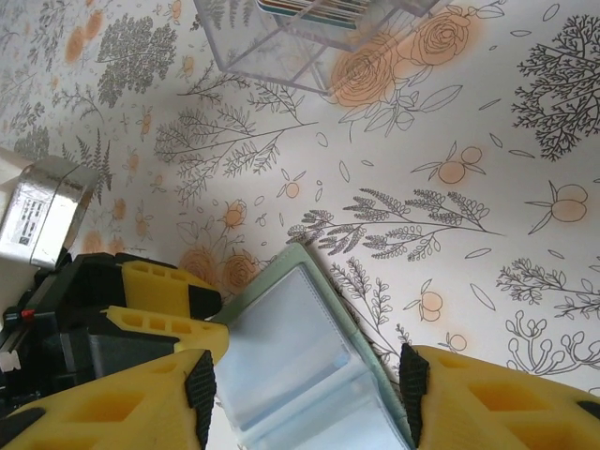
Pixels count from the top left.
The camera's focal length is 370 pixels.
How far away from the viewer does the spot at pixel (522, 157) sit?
about 15.3 cm
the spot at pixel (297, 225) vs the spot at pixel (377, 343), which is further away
the spot at pixel (297, 225)
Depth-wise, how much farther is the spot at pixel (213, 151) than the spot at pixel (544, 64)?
about 10.7 cm
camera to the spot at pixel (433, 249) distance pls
about 17.0 cm
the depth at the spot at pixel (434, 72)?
about 17.7 cm
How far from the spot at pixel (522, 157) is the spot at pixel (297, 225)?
about 11.7 cm
